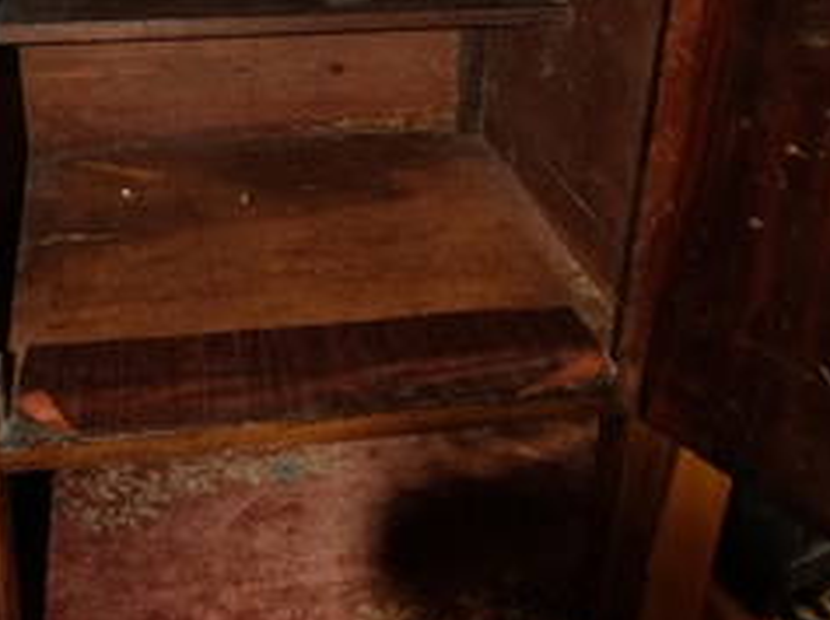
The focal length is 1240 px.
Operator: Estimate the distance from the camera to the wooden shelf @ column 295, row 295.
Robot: 94.5 cm
